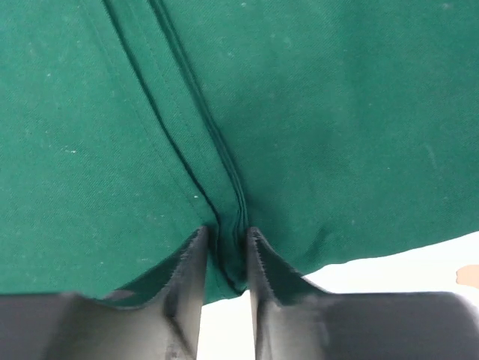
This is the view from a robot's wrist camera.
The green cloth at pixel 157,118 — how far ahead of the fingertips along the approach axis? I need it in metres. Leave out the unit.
0.024

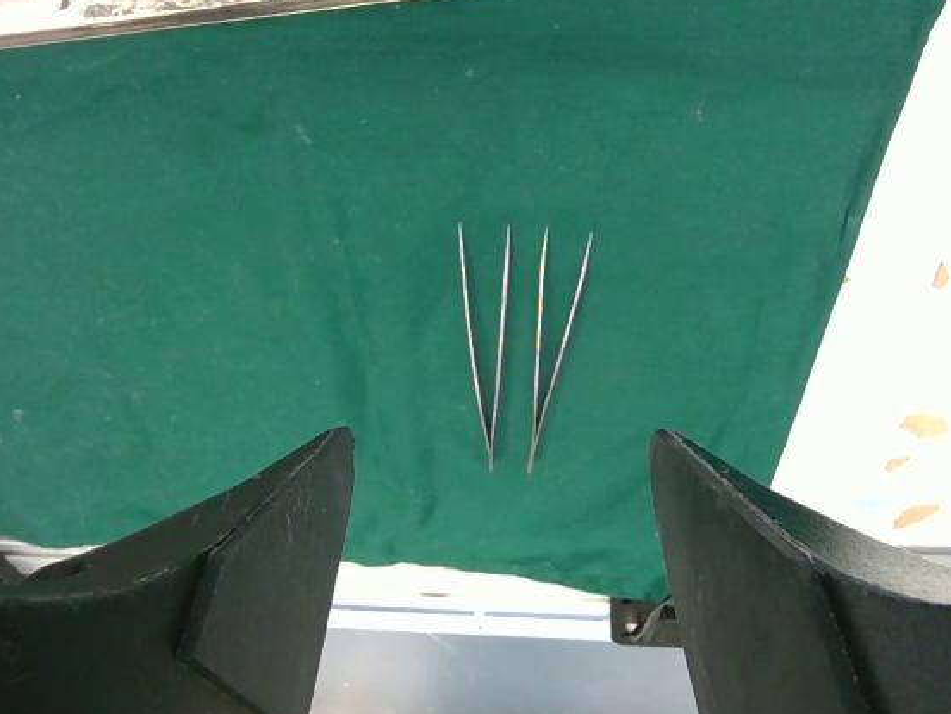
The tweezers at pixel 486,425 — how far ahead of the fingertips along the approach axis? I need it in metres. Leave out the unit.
0.095

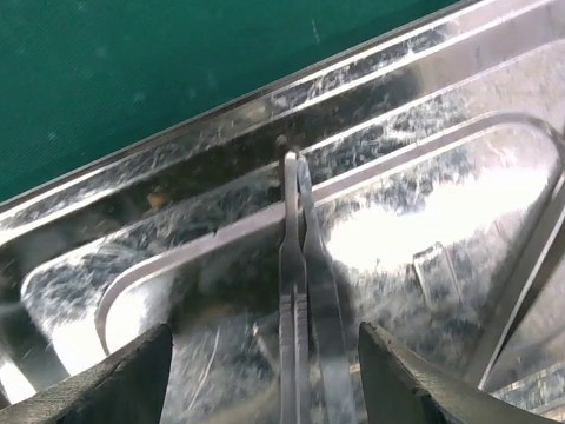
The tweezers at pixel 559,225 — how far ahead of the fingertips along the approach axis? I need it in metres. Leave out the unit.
0.034

